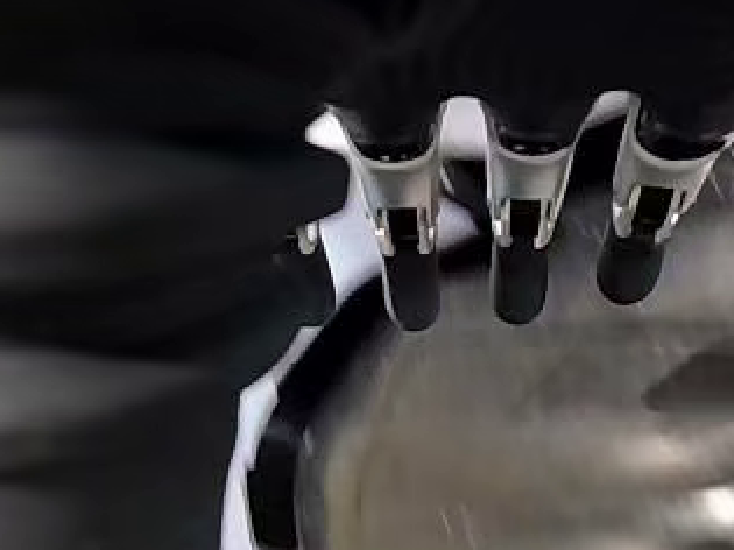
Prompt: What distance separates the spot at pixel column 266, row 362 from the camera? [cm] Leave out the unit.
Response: 6.8

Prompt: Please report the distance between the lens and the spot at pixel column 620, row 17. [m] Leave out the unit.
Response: 0.075

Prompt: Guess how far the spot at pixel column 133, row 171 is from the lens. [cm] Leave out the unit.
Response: 5.3

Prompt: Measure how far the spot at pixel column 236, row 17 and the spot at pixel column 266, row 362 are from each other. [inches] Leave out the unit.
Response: 1.1

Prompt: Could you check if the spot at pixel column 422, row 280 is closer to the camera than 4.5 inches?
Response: no

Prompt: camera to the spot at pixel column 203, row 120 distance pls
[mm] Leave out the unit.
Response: 56

